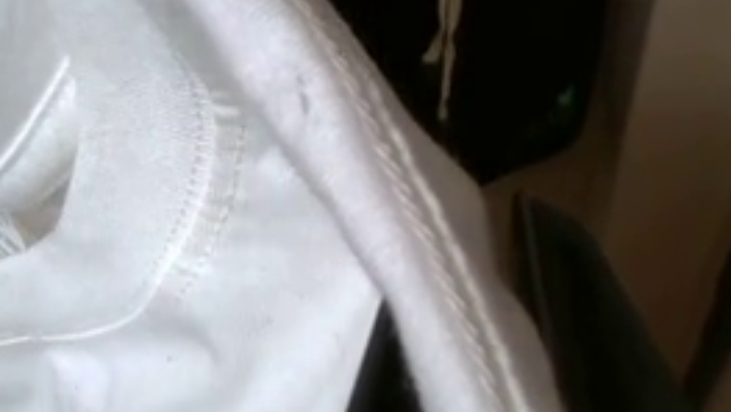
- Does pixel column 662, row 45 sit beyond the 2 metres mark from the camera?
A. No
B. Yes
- A
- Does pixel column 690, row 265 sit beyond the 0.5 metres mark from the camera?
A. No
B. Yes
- B
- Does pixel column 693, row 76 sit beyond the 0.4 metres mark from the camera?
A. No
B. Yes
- B
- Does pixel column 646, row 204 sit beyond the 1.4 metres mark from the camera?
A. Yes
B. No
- B
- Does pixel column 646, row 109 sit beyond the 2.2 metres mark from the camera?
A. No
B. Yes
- A
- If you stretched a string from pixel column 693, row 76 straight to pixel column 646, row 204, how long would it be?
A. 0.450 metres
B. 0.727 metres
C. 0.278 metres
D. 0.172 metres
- D
